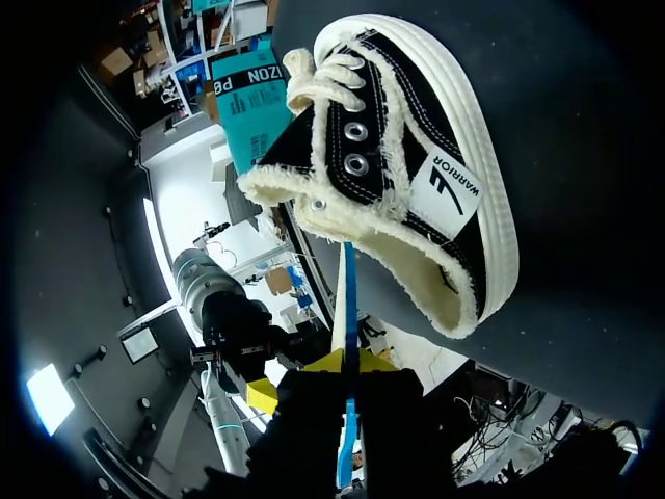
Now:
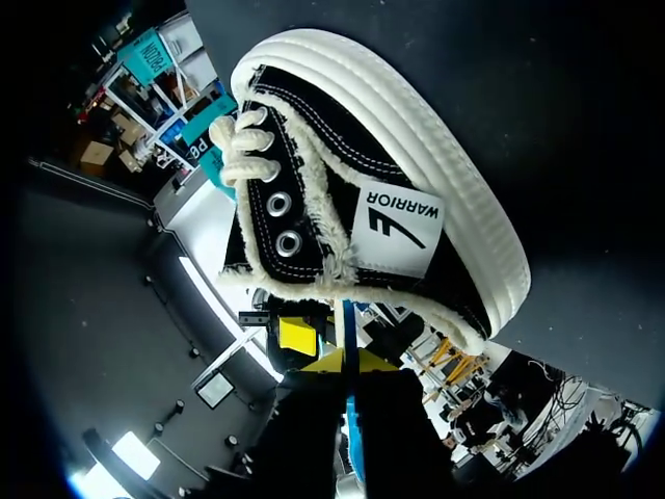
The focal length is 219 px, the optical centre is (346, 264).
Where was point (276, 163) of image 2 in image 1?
[362, 102]
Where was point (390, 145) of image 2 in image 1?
[458, 133]
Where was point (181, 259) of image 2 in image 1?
[145, 201]
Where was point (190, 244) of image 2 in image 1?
[158, 190]
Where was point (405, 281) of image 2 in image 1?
[439, 236]
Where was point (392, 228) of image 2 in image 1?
[445, 188]
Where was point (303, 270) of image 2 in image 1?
[364, 191]
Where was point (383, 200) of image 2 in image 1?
[445, 166]
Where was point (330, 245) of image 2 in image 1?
[393, 182]
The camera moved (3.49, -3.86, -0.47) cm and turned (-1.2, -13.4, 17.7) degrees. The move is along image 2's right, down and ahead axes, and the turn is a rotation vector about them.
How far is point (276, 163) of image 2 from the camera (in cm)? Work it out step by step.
In image 1: (362, 102)
Lens distortion: too large to triangulate
Depth ≈ 9.0 cm
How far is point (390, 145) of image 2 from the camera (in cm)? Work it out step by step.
In image 1: (458, 133)
Lens distortion: too large to triangulate
Depth ≈ 7.7 cm
